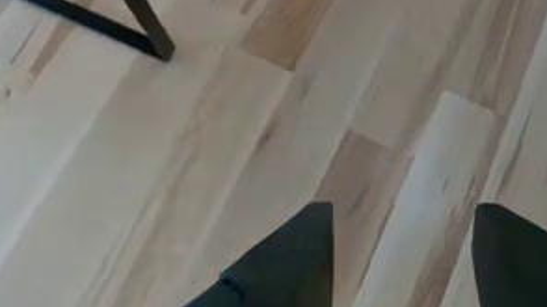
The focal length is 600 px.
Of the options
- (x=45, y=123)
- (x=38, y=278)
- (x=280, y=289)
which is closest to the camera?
(x=280, y=289)

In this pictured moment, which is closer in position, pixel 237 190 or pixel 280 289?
pixel 280 289

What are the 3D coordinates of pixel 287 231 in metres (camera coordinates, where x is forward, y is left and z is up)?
(0.093, -0.002, -0.012)

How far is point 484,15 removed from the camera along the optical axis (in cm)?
38.2

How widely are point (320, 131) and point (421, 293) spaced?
4.33 inches

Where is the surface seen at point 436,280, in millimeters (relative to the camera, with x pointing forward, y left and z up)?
(331, -91, -71)

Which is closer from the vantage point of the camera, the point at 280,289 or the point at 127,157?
the point at 280,289

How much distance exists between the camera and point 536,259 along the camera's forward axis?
7.8 centimetres

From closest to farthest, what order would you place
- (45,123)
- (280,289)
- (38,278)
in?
(280,289)
(38,278)
(45,123)

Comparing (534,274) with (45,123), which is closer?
(534,274)

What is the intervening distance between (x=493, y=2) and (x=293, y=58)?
14.1 centimetres

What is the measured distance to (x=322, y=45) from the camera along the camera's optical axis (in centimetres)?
37.9

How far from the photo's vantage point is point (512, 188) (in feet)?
1.132

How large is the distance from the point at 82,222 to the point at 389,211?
0.561ft

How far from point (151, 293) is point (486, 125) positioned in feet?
0.709

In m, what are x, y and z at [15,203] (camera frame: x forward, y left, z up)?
(0.356, 0.140, -0.027)

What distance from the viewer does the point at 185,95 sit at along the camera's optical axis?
372mm

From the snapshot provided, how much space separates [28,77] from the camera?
38.0 centimetres

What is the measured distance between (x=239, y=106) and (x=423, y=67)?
117mm

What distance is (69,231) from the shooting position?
0.350 meters

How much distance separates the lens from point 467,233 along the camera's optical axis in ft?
1.109

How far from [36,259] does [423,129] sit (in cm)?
22.9

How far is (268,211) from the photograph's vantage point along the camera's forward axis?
1.141 feet
